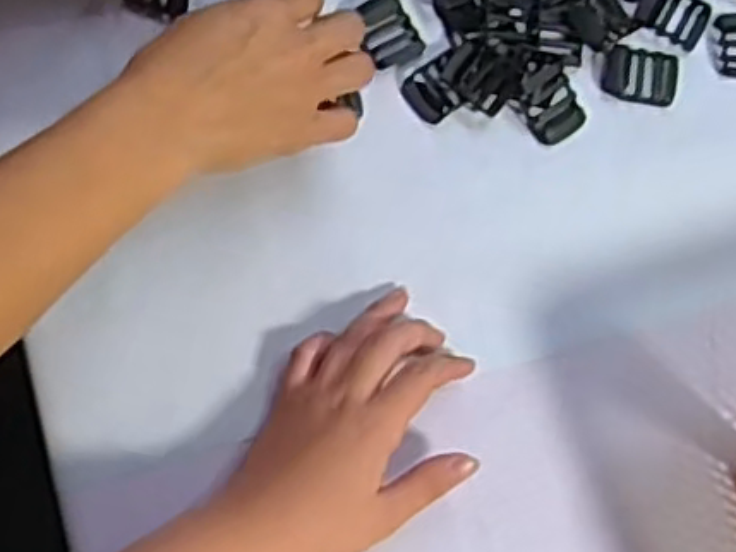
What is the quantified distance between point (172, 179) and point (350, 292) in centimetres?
12.4

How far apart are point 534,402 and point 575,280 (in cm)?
6.5

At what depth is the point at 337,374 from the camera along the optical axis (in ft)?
1.517

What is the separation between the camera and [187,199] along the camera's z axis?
0.503 metres

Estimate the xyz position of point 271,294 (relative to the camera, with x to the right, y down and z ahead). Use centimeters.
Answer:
(-4.7, 0.9, 49.8)

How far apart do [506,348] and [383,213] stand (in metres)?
0.092

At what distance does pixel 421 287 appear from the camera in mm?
507

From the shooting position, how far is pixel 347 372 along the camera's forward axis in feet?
1.511

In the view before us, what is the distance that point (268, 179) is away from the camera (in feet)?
1.676

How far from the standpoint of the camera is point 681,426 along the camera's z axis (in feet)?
1.621

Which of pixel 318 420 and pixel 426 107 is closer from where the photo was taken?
pixel 318 420

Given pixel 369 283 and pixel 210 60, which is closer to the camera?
pixel 210 60

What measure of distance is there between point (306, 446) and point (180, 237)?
128 millimetres

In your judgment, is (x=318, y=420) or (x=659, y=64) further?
(x=659, y=64)

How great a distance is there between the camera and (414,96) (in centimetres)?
52.2

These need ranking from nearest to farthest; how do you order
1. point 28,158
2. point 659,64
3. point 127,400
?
point 28,158 → point 127,400 → point 659,64

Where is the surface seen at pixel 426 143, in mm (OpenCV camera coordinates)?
(30, -68, 519)

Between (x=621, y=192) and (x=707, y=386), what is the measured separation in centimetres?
10.6

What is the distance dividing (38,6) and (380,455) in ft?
0.955

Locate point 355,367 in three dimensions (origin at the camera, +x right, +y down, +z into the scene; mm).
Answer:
(-5, 42, 461)

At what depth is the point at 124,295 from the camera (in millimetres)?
489

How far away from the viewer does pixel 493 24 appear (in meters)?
0.525

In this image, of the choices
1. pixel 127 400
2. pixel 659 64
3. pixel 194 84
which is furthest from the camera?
pixel 659 64
